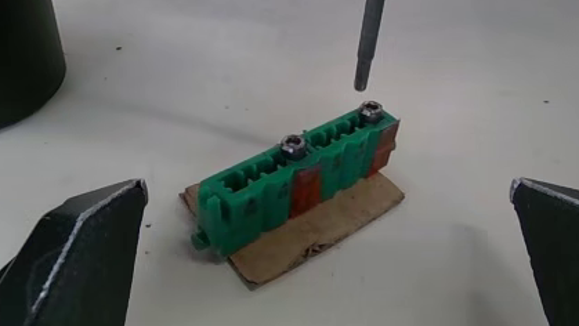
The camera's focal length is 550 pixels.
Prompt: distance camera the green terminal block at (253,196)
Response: 10.0 cm

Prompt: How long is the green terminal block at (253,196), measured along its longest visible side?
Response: 4.8 cm

